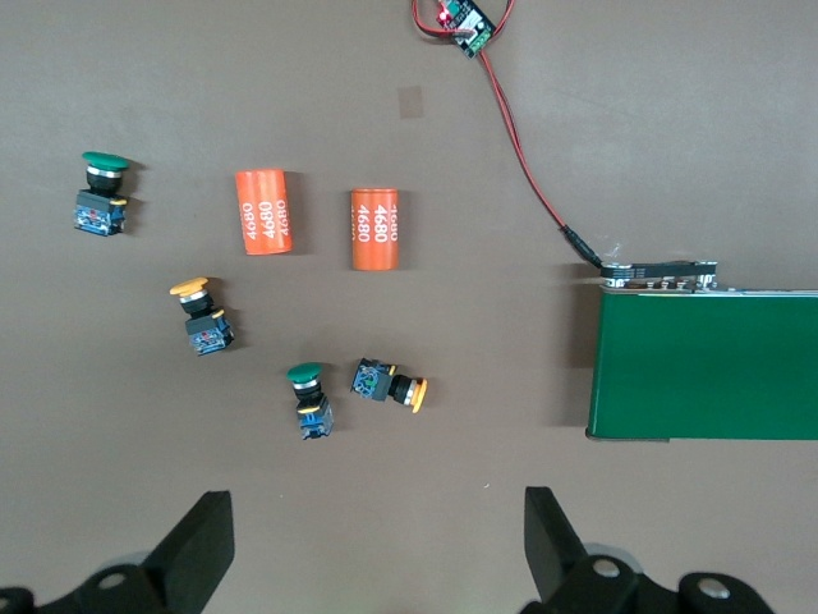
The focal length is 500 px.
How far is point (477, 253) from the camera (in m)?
0.526
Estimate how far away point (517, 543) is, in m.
0.612
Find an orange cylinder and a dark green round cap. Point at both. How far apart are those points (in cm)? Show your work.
Orange cylinder: pixel (262, 188), depth: about 47.2 cm
Dark green round cap: pixel (100, 160), depth: about 48.3 cm
Gap across the image: about 16.7 cm
Depth gap = 48.3 - 47.2 = 1.1 cm
Straight-line distance = sqrt(gap across the image^2 + depth gap^2) = sqrt(16.7^2 + 1.1^2) = 16.7 cm
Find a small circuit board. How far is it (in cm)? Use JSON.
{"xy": [478, 32], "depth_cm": 46.4}
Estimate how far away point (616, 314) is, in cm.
47.0
